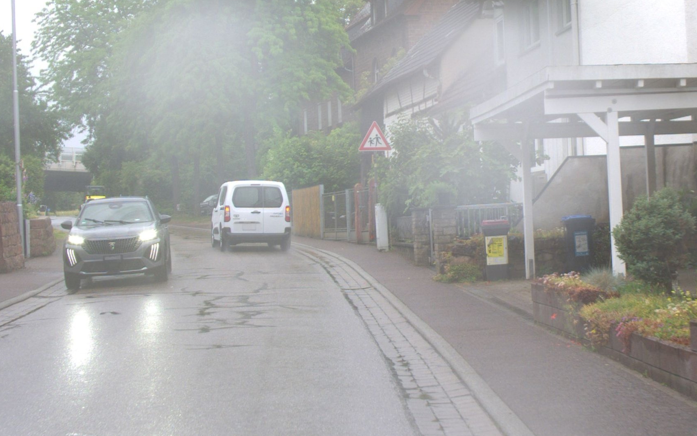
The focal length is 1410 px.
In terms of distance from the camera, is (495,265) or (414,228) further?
(414,228)

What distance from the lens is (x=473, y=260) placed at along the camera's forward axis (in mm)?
22012

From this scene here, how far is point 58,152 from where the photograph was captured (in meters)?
56.8

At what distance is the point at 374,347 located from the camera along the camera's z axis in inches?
541

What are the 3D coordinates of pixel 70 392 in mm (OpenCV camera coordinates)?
(-2124, 1326, 10768)

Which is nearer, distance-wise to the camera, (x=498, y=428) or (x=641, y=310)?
(x=498, y=428)

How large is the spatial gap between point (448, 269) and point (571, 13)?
7387 millimetres

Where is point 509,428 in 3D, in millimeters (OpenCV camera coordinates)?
(1013, 1320, 8858)

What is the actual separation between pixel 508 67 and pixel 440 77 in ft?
23.1

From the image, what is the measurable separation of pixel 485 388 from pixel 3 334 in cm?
739

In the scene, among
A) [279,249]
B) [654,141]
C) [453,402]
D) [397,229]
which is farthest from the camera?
[279,249]

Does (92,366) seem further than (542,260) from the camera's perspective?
No

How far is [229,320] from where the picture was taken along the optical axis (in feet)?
54.0

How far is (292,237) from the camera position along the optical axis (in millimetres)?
34932

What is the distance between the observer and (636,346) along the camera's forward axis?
11.0 m

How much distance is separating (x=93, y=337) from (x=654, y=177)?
10770 mm

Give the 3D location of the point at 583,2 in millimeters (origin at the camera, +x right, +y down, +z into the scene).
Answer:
(4361, -3965, 26001)

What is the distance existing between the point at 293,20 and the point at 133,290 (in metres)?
41.4

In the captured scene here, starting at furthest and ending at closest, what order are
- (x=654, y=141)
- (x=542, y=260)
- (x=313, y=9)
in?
(x=313, y=9) → (x=654, y=141) → (x=542, y=260)

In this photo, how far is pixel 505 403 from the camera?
9.66 meters

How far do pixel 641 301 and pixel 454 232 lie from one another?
1000 centimetres

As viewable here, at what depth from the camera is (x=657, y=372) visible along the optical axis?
10.3 metres

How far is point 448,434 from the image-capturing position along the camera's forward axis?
29.4 feet
